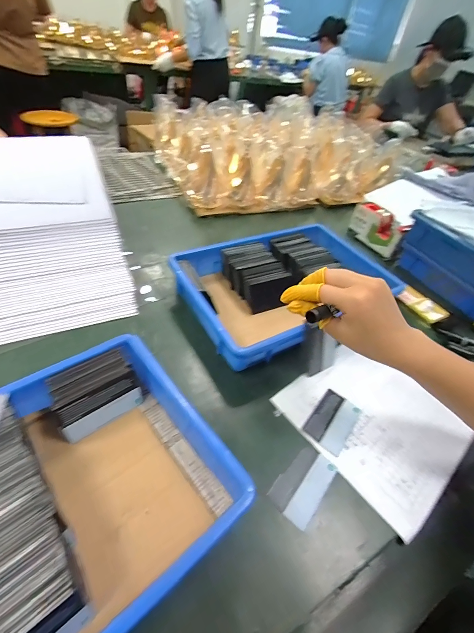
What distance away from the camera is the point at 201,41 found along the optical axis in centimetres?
183.7

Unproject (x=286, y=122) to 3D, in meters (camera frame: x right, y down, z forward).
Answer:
(0.164, -0.642, 1.001)

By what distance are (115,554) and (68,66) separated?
253.4 cm

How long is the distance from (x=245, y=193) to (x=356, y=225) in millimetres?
284

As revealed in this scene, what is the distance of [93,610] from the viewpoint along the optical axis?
0.792 feet

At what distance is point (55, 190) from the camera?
1.678ft

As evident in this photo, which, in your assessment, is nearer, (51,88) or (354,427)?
(354,427)

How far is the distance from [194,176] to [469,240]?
1.951 ft

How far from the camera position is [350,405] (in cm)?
42.5

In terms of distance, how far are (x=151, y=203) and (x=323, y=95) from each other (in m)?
2.049

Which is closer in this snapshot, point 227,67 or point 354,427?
point 354,427

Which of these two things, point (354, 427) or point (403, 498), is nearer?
point (403, 498)

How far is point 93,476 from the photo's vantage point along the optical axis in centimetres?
31.3

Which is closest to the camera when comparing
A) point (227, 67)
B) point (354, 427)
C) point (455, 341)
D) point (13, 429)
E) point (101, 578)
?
point (101, 578)

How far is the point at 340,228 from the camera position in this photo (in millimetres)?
790

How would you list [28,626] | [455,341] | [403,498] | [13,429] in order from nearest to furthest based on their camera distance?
[28,626], [13,429], [403,498], [455,341]

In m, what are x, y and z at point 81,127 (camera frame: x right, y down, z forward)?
(-1.084, -1.321, 2.110)

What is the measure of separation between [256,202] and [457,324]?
1.702ft

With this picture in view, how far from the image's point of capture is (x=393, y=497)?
1.130 feet

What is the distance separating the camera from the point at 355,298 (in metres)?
0.287

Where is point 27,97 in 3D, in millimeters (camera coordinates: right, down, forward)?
(-1217, -1275, 1760)

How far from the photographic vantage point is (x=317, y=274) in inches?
12.64

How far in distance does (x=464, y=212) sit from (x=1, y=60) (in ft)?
7.424
